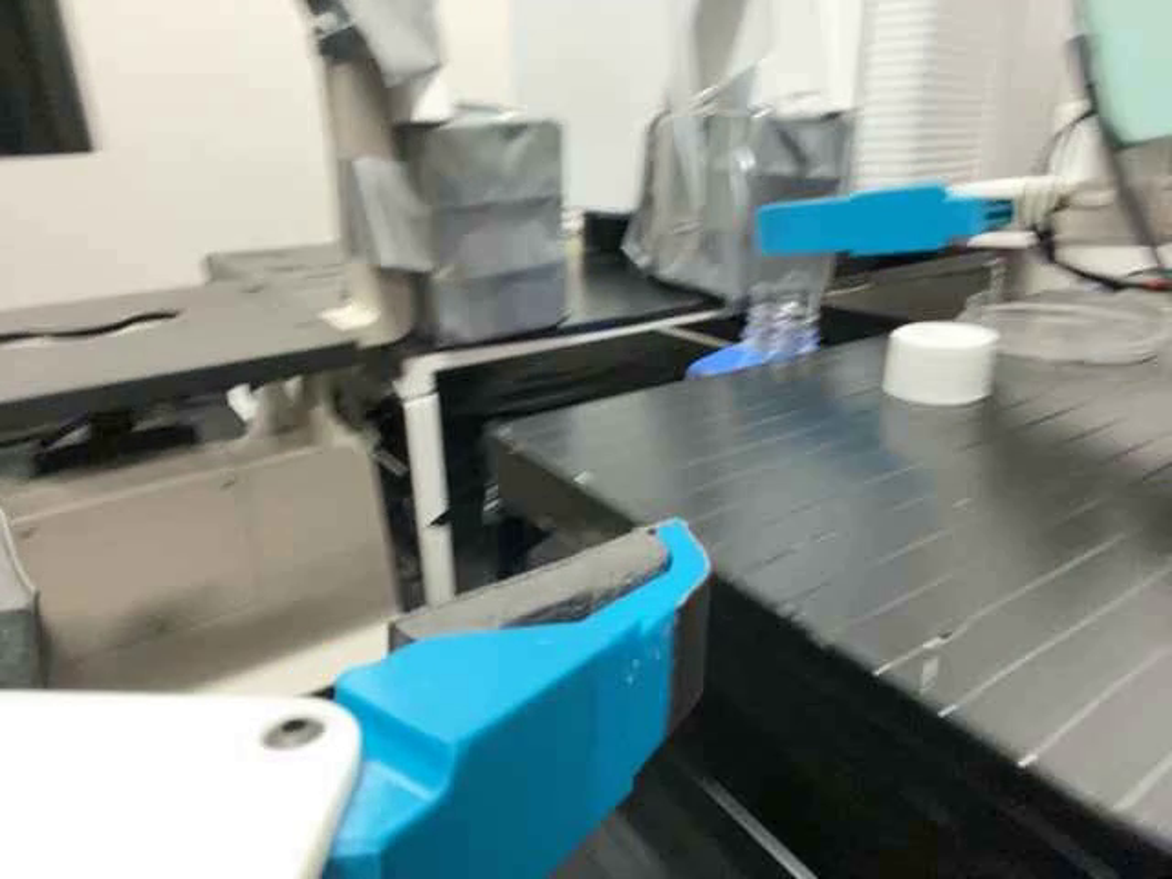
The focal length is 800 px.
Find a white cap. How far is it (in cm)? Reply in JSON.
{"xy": [938, 358], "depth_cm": 32.1}
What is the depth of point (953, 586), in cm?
20.1
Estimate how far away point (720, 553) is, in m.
0.22
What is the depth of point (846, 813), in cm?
19.9
